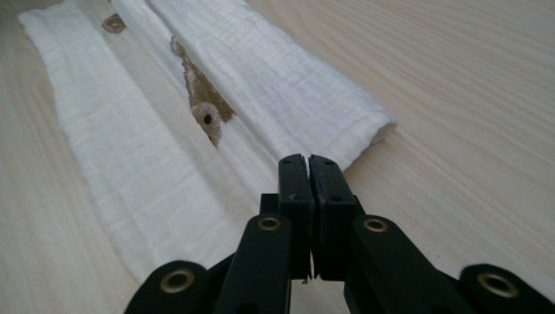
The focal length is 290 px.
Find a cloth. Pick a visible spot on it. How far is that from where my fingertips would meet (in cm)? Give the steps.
Where the fingertips would meet: pixel (299, 173), depth ≈ 11.2 cm
Cloth: pixel (178, 186), depth ≈ 16.2 cm
Forward = object depth − fingertip depth = 16.2 − 11.2 = 5.0 cm
Right of the fingertips ≈ -6.5 cm
Down from the fingertips ≈ 1.0 cm
Distance = √(forward² + right² + down²) = √(5.0² + (-6.5)² + 1.0²) = 8.3 cm
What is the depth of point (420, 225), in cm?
14.7
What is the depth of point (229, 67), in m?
0.191
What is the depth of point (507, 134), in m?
0.173
